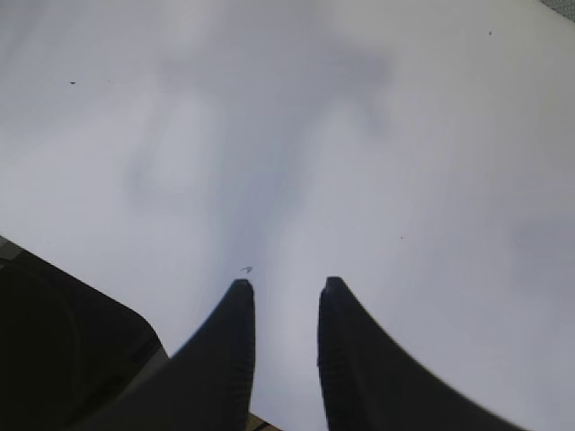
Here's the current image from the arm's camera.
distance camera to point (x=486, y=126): 345 millimetres.
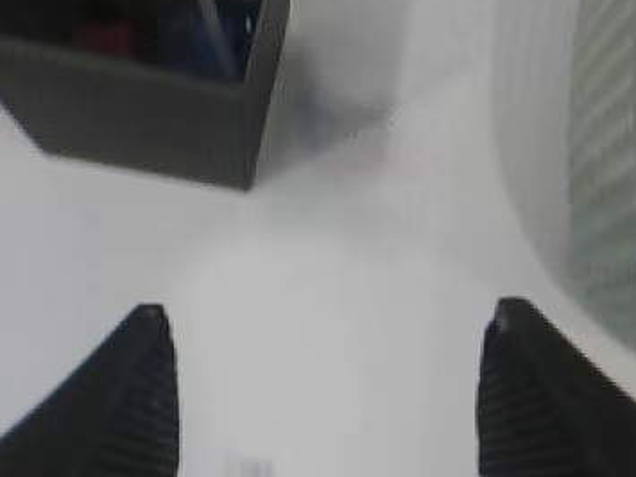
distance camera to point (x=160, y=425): 110 millimetres.
